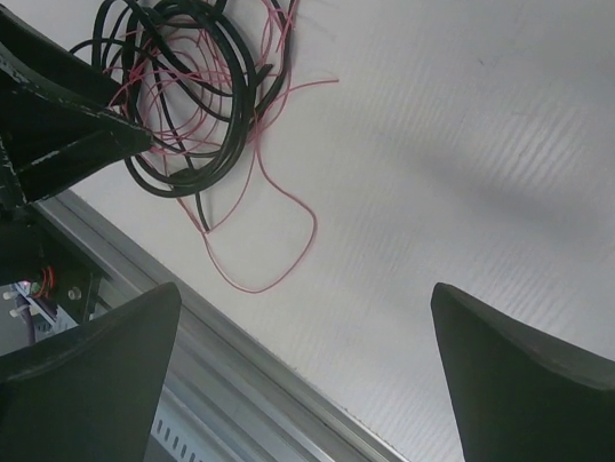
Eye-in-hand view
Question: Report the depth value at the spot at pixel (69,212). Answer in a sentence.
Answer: Its depth is about 43.7cm.

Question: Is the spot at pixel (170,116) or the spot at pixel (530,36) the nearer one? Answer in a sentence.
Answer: I'd say the spot at pixel (530,36).

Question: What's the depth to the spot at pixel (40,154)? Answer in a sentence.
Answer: I'd estimate 22.4cm.

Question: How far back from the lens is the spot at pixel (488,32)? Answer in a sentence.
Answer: The camera is 21.9cm from the spot at pixel (488,32).

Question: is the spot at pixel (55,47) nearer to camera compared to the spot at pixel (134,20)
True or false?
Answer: True.

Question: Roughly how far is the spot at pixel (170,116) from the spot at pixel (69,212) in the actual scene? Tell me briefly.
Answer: About 17.7cm.

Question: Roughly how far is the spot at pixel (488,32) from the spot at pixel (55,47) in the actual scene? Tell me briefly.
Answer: Around 23.3cm, point to point.

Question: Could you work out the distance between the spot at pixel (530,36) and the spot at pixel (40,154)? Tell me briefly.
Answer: Approximately 24.5cm.

